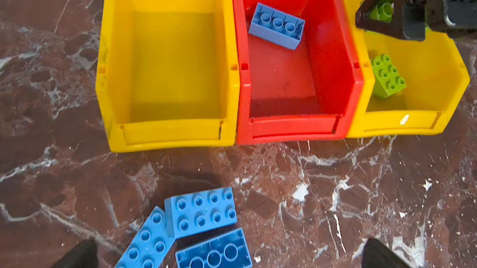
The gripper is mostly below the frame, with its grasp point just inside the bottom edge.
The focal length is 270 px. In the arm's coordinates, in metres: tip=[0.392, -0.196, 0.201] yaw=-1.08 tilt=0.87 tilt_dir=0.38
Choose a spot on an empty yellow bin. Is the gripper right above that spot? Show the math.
Empty yellow bin: at (166, 51)
Spot straight below the gripper: (202, 237)
Offset right in the image ≈ -0.048 m
Offset up in the image ≈ 0.191 m
Image right, in the arm's axes = (cos(yaw), sin(yaw)) = (cos(-1.08), sin(-1.08)) = (0.471, -0.882)
Image up, in the arm's axes = (-sin(yaw), cos(yaw)) = (0.882, 0.471)
Move = offset right × image right + offset up × image up = -0.048 × (0.471, -0.882) + 0.191 × (0.882, 0.471) = (0.146, 0.132) m
Goal = tip + move = (0.392, -0.196) + (0.146, 0.132) = (0.538, -0.064) m
Distance to move = √(0.146² + 0.132²) = 0.197 m
Lined up (within 0.02 m)? 0.197 ≥ 0.02, so no
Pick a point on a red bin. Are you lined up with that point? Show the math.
Red bin: at (291, 88)
Spot straight below the gripper: (202, 237)
Offset right in the image ≈ 0.104 m
Offset up in the image ≈ 0.154 m
Image right, in the arm's axes = (cos(yaw), sin(yaw)) = (cos(-1.08), sin(-1.08)) = (0.471, -0.882)
Image up, in the arm's axes = (-sin(yaw), cos(yaw)) = (0.882, 0.471)
Move = offset right × image right + offset up × image up = 0.104 × (0.471, -0.882) + 0.154 × (0.882, 0.471) = (0.185, -0.019) m
Goal = tip + move = (0.392, -0.196) + (0.185, -0.019) = (0.577, -0.215) m
Distance to move = √(0.185² + (-0.019)²) = 0.186 m
Lined up (within 0.02 m)? 0.186 ≥ 0.02, so no
